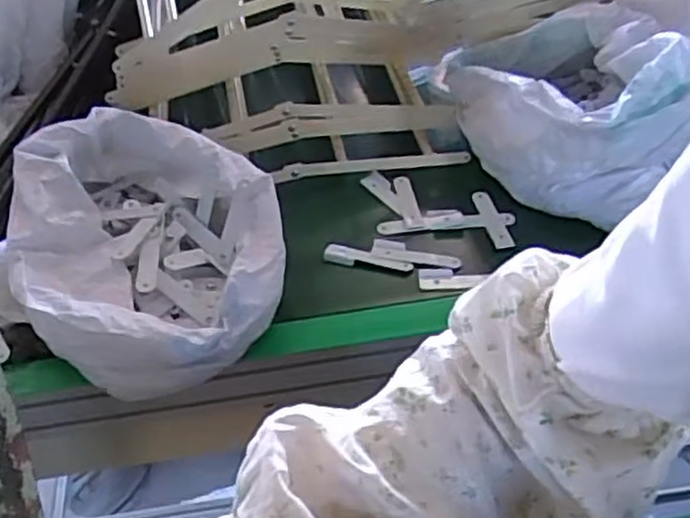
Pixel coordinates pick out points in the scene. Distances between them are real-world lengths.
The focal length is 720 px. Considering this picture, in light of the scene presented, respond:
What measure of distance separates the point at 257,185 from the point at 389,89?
0.37 m

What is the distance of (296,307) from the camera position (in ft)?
2.54

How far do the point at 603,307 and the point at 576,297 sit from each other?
0.03 meters

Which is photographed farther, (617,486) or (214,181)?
(214,181)

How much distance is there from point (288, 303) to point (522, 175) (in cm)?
29.9

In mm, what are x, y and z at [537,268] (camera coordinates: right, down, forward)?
(98, 5, 379)

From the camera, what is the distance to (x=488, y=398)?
0.38 m

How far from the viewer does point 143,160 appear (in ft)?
2.71

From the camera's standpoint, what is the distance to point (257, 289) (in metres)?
0.70

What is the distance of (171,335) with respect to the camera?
0.66 m

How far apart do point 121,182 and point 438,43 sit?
1.438 ft

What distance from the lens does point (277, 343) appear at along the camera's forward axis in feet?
2.39

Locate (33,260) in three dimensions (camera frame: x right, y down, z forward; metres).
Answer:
(-0.305, 0.001, 0.688)

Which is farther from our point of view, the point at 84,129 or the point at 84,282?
the point at 84,129

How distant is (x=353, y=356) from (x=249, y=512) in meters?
0.42

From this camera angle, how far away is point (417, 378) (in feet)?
1.34

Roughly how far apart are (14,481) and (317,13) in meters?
0.82

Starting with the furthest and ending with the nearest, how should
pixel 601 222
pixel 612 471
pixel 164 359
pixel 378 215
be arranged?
pixel 378 215, pixel 601 222, pixel 164 359, pixel 612 471

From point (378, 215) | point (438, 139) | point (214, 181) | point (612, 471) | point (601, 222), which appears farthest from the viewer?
point (378, 215)

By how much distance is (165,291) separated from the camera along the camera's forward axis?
0.72m

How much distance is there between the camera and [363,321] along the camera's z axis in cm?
73.9

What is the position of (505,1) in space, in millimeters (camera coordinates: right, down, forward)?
(191, -308, 878)

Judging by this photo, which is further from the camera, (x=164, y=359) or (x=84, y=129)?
(x=84, y=129)
